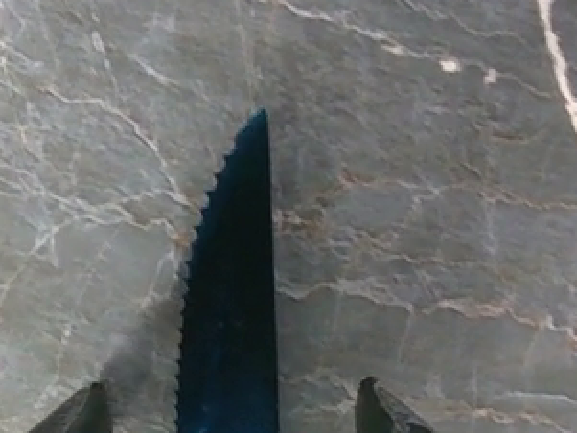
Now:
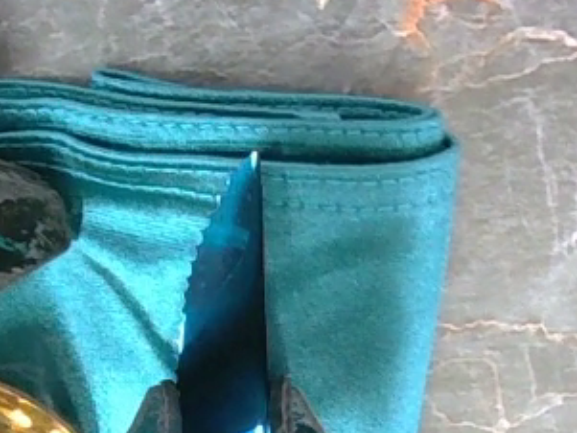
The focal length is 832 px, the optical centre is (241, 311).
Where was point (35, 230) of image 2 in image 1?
moved
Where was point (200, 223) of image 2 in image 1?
out of view
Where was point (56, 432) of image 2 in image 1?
out of view
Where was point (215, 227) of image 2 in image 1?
out of view
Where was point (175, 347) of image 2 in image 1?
out of view
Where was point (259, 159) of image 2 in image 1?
out of view
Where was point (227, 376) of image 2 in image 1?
moved
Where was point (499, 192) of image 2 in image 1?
out of view
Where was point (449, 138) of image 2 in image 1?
out of view
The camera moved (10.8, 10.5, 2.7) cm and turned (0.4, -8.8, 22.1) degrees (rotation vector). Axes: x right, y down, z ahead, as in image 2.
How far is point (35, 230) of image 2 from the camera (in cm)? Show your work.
In image 1: it moved, so can't triangulate
Estimated depth ≈ 14.0 cm
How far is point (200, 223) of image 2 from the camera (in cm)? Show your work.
In image 1: out of view, so can't triangulate
Estimated depth ≈ 14.3 cm
